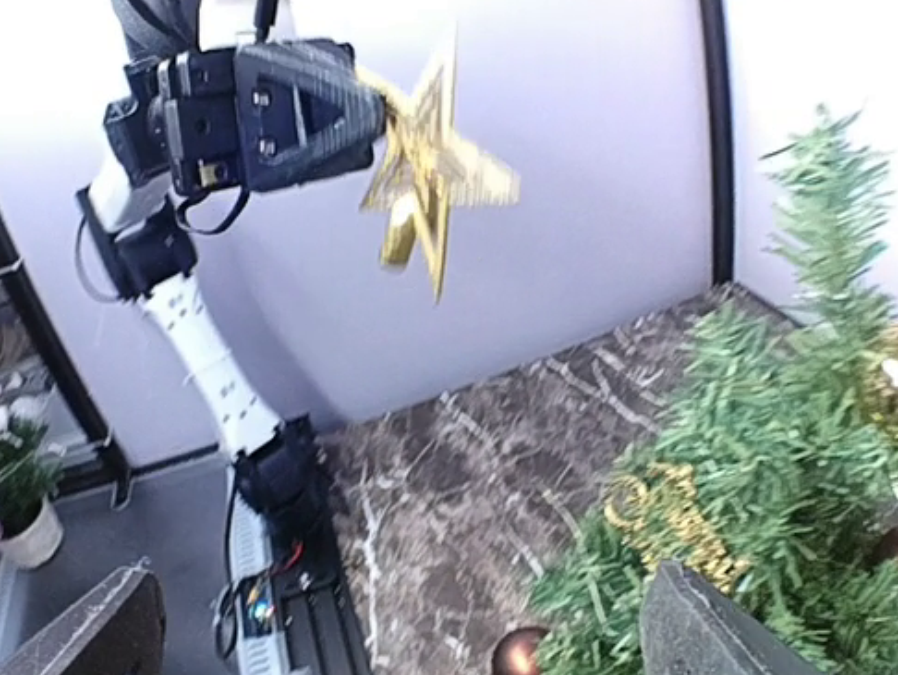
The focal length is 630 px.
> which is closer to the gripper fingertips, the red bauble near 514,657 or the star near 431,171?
star
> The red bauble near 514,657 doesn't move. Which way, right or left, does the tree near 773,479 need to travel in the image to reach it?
left
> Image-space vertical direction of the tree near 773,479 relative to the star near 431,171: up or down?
down
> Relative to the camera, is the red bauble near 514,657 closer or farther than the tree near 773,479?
farther
